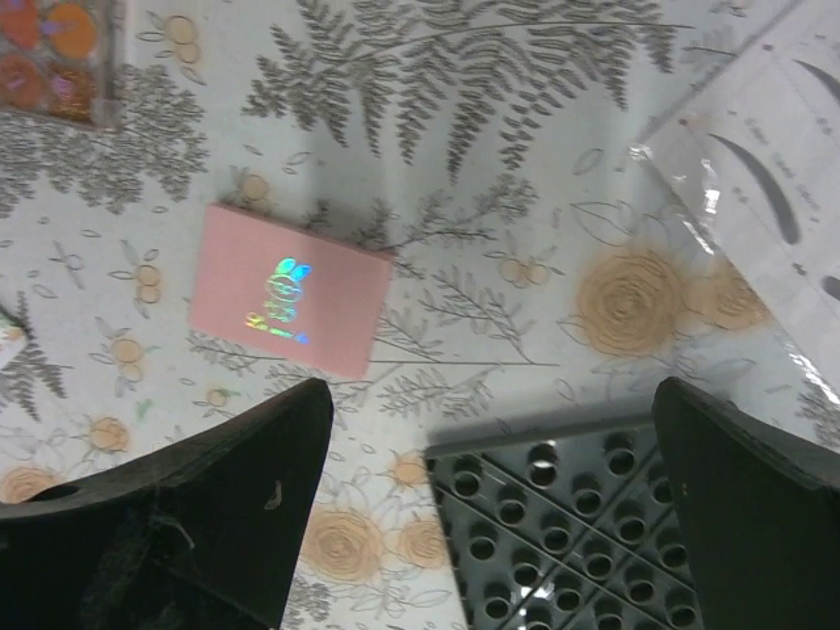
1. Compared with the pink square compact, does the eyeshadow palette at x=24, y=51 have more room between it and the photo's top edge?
no
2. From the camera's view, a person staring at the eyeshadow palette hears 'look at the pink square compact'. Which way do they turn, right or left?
right
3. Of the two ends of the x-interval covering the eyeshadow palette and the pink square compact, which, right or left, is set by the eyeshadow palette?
left
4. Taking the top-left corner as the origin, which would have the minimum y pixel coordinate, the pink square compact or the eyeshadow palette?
the eyeshadow palette
